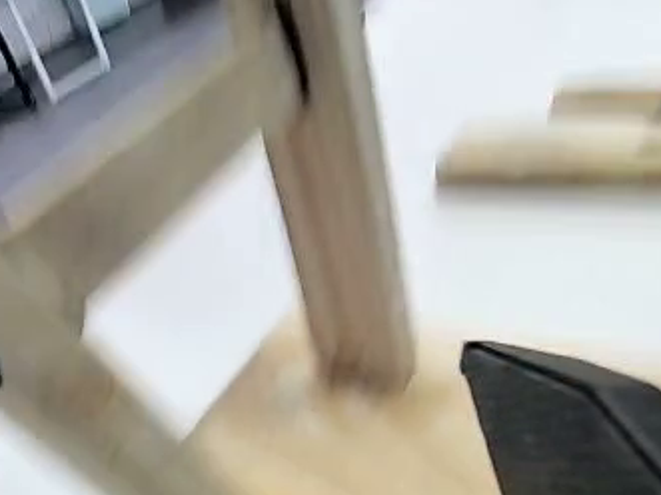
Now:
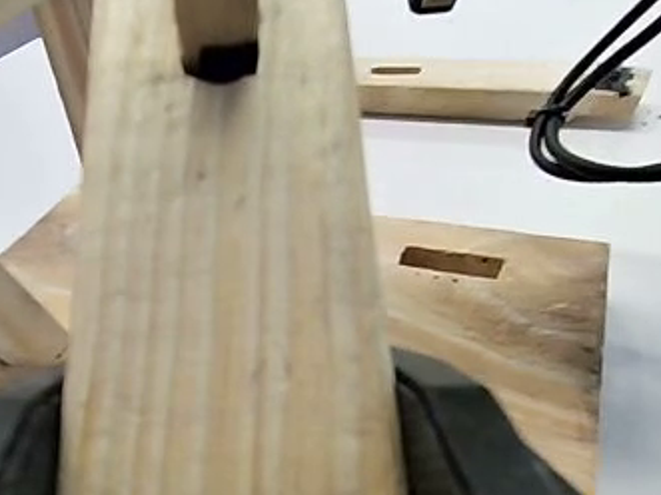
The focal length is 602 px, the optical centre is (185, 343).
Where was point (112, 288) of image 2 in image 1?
moved
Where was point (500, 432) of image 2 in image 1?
on the gripper
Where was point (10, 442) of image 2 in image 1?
on the gripper
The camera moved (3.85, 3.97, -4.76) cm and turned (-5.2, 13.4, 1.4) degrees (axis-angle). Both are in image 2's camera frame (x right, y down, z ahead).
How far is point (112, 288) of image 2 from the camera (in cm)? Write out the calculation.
Same point in image 1: it moved, so can't triangulate
Depth by eye ≈ 8.3 cm
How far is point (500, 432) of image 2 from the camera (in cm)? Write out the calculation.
Same point in image 1: it moves with the camera, so can't triangulate
Depth by eye ≈ 6.8 cm
